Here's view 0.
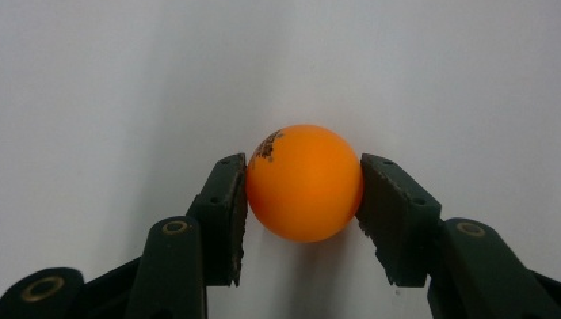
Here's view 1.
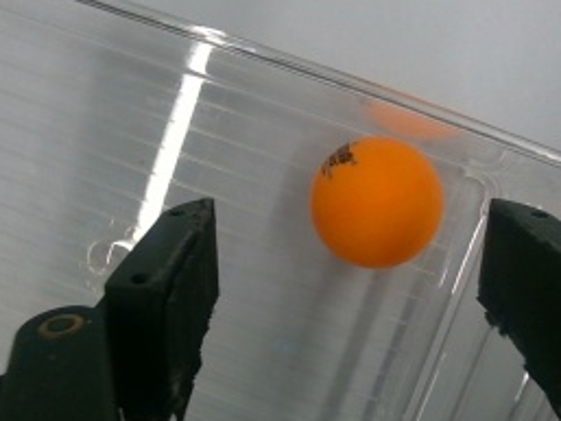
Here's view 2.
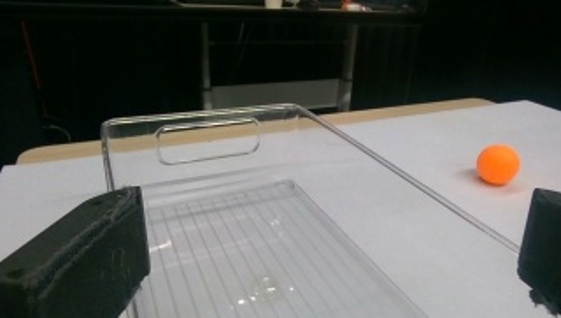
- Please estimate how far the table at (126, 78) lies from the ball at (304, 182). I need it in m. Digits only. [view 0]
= 0.124
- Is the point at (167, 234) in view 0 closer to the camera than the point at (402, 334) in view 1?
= Yes
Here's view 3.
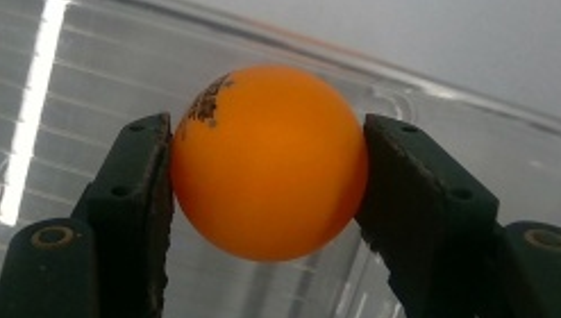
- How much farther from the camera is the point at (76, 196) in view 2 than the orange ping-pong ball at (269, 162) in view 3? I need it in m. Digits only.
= 0.269
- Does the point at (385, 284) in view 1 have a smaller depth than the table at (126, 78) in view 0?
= No
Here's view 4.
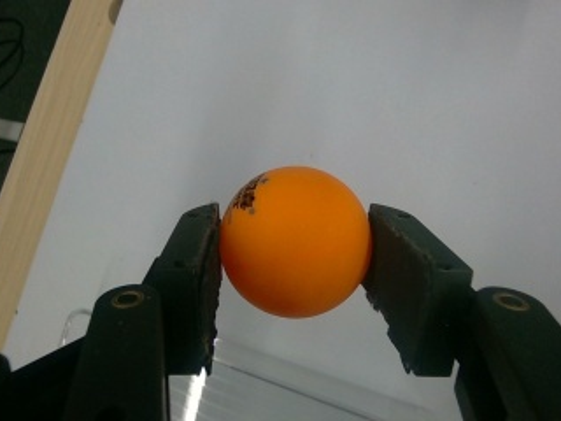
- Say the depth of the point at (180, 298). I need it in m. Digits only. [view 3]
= 0.166
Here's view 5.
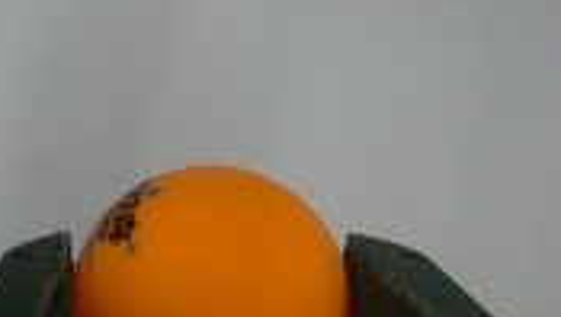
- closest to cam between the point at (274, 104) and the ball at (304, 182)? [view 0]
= ball at (304, 182)
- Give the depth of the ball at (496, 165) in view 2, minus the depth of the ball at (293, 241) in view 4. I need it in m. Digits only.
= 0.289
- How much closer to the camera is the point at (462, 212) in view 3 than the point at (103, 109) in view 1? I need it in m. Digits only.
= 0.113
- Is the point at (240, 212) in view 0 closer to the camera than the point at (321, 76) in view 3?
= Yes
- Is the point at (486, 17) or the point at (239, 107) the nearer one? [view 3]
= point at (239, 107)
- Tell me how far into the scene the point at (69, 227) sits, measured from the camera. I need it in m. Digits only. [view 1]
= 0.192
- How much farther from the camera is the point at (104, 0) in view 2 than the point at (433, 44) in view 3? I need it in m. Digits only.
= 1.176
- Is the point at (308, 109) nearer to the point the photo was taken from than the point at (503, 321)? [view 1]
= No
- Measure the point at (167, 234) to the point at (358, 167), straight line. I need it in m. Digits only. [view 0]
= 0.055
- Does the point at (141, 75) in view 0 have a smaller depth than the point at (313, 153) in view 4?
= Yes
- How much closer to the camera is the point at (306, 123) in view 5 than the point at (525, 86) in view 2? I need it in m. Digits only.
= 0.623
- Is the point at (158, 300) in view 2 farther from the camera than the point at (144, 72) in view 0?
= Yes
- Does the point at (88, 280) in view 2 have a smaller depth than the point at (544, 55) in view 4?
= Yes
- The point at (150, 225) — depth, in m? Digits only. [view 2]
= 0.304
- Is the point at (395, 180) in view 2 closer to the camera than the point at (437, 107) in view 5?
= Yes
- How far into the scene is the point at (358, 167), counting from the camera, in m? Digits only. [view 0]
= 0.087
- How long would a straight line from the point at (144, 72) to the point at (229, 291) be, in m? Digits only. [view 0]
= 0.115
